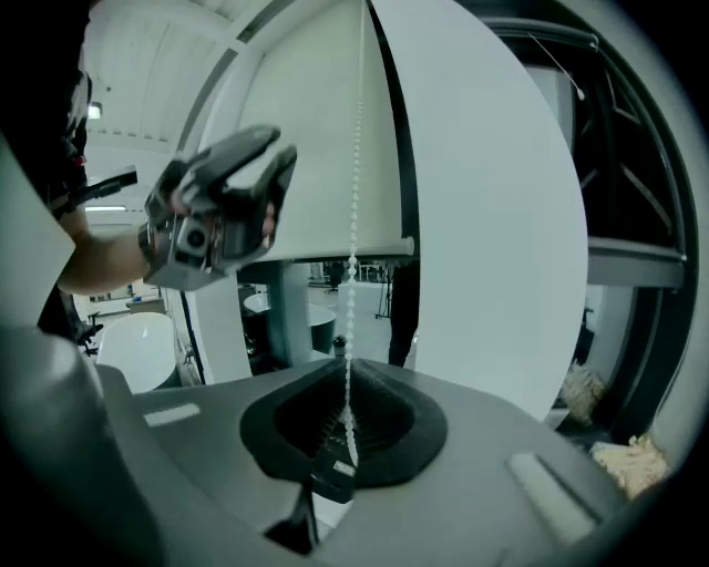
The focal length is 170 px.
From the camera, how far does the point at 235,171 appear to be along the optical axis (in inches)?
4.46

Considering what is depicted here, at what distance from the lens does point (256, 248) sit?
0.523 feet

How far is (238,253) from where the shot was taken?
15.2 cm

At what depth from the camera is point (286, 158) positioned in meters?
0.136

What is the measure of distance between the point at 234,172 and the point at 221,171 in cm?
1.3

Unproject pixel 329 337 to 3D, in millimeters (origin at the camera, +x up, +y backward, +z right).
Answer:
(-561, -1526, -230)

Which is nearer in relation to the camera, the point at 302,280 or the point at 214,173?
the point at 214,173

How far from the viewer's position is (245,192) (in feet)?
0.432

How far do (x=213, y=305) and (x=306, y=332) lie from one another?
55.9 cm

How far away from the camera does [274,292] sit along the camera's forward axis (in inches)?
34.73

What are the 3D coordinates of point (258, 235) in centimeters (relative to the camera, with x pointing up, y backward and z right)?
(4.3, -15.2, -9.5)

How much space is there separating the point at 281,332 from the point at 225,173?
0.915 metres

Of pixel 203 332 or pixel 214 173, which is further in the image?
pixel 203 332

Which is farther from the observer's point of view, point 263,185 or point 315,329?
point 315,329

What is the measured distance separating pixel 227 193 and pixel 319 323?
58.23 inches

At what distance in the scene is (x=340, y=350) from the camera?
86.0cm

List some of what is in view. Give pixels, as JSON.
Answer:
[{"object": "bead chain", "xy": [353, 223]}]

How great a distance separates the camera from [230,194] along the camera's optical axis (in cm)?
12.9
